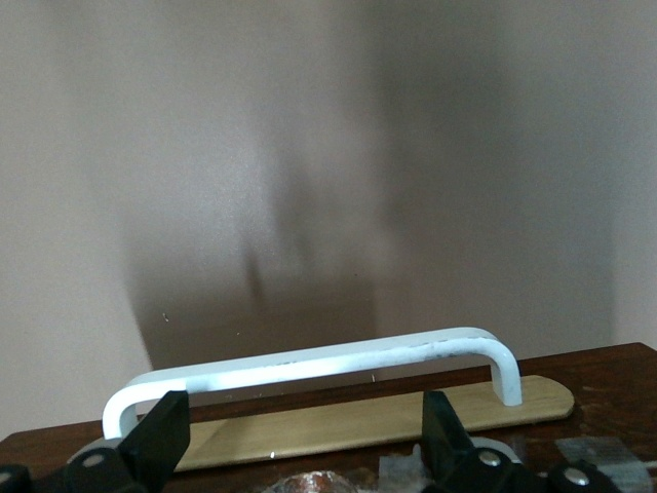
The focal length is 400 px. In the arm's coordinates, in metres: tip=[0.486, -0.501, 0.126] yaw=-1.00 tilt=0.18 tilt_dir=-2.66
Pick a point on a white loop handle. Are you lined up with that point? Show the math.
White loop handle: pixel (414, 348)
Going straight down, the gripper lands at: (320, 289)
Offset right in the picture ≈ 0.043 m
Offset up in the picture ≈ 0.023 m (measured in the arm's xy plane; from this camera angle, the point appears below the landing spot)
Picture right, in the arm's axes = (cos(yaw), sin(yaw)) = (cos(-1.00), sin(-1.00)) = (0.540, -0.841)
Picture up, in the arm's axes = (-sin(yaw), cos(yaw)) = (0.841, 0.540)
Move = offset right × picture right + offset up × picture up = 0.043 × (0.540, -0.841) + 0.023 × (0.841, 0.540) = (0.043, -0.024) m
New position = tip + move = (0.486, -0.501) + (0.043, -0.024) = (0.529, -0.525) m
Distance to move = √(0.043² + (-0.024)²) = 0.049 m
Lined up (within 0.02 m)? 0.049 ≥ 0.02, so no
